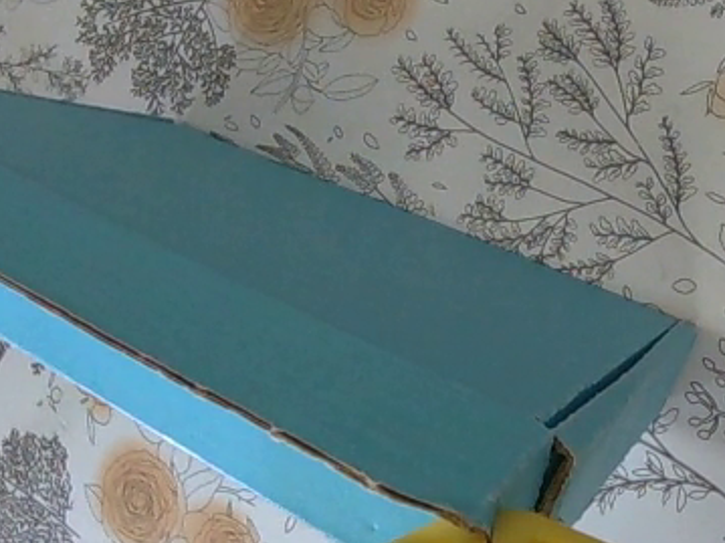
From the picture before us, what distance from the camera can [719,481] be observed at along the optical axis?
209mm

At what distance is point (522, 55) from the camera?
0.780 ft

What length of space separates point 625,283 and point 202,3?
18.6 centimetres

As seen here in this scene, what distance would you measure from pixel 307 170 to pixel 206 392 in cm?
17.7

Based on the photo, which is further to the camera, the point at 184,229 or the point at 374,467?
the point at 184,229

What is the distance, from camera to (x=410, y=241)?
210 mm

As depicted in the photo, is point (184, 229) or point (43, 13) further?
point (43, 13)

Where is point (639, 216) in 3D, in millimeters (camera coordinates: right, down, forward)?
(80, -16, 220)

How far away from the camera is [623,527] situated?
22.3cm

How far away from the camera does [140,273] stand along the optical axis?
0.433 ft

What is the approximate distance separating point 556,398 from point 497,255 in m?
0.109

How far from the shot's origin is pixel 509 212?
0.787 feet

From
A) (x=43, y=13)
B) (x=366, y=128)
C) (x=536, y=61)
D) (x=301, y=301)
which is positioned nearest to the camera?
(x=301, y=301)

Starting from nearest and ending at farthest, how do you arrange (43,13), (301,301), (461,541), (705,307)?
1. (461,541)
2. (301,301)
3. (705,307)
4. (43,13)

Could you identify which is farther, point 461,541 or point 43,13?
point 43,13

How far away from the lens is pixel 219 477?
294 millimetres

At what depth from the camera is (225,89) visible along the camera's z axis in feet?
0.963

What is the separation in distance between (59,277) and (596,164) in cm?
15.5

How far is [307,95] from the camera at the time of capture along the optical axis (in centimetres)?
27.6

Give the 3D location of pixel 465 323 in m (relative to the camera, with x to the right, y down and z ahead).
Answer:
(0.019, 0.010, 0.148)

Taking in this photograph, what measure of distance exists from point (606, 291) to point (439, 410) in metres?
0.132

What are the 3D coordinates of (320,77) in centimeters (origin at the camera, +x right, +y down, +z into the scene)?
(-1.4, -6.7, 27.4)
